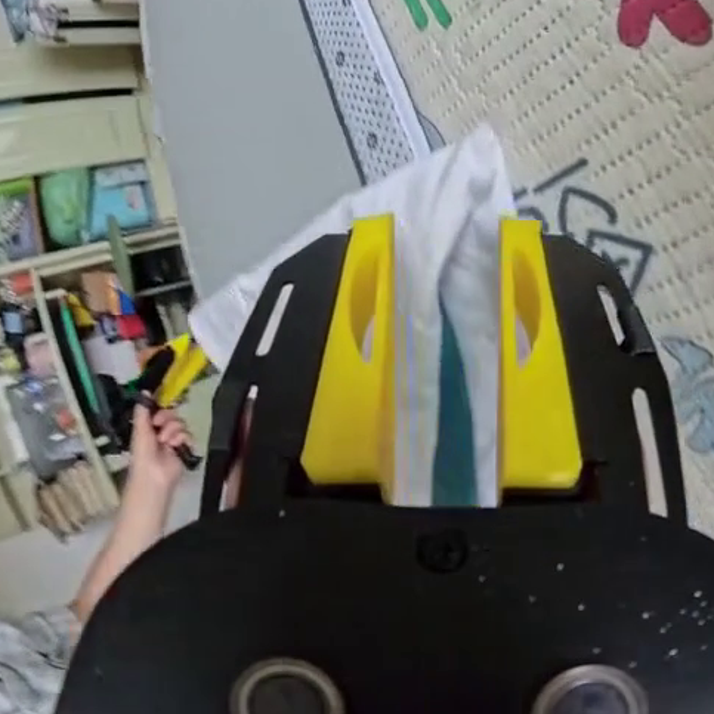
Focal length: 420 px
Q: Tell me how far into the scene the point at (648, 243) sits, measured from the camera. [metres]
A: That's 0.152 metres.
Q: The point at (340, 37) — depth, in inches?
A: Somewhere near 9.4 inches.
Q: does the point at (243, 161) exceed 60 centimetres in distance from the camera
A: no
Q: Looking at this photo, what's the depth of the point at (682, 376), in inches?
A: Its depth is about 6.5 inches.
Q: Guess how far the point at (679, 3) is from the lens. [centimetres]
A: Approximately 9.0 centimetres.
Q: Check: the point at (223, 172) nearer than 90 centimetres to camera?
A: yes
